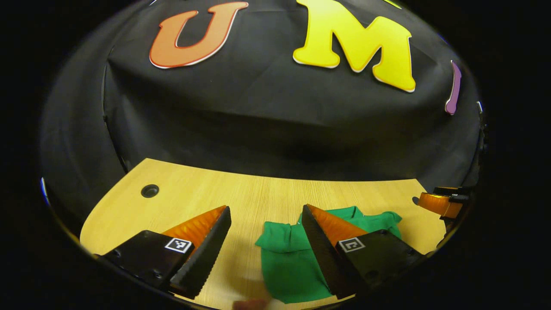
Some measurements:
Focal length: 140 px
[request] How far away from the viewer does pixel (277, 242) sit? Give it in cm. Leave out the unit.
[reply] 19.2
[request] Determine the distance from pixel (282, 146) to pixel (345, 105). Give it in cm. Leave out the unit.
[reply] 16.5
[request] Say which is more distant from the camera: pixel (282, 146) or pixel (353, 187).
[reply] pixel (353, 187)
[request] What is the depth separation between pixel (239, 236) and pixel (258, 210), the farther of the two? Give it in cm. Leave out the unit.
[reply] 5.7
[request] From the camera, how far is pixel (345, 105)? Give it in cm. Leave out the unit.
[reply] 23.1
